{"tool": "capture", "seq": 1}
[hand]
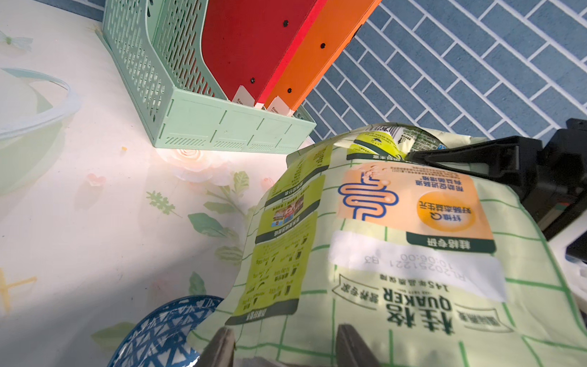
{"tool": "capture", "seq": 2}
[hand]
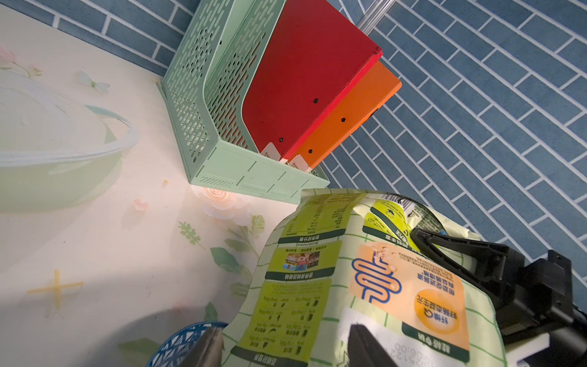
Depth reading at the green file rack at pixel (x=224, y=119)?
Around 48.4 centimeters
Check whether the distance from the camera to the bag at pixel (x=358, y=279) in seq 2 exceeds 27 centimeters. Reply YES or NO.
NO
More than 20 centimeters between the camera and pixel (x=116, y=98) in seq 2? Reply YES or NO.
YES
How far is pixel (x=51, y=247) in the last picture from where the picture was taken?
Around 20.3 centimeters
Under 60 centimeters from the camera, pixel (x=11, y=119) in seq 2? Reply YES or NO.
YES
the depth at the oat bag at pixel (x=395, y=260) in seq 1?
Around 12.0 centimeters
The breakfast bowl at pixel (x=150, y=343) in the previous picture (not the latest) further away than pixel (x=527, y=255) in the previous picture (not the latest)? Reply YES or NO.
YES
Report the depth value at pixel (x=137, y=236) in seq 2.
Around 26.3 centimeters
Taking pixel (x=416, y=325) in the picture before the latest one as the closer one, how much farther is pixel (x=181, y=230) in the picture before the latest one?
Around 18.1 centimeters
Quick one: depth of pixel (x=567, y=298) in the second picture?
Around 18.1 centimeters
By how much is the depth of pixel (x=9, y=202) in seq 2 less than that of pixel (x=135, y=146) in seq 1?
11.0 centimeters
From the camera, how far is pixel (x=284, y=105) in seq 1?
Around 47.1 centimeters
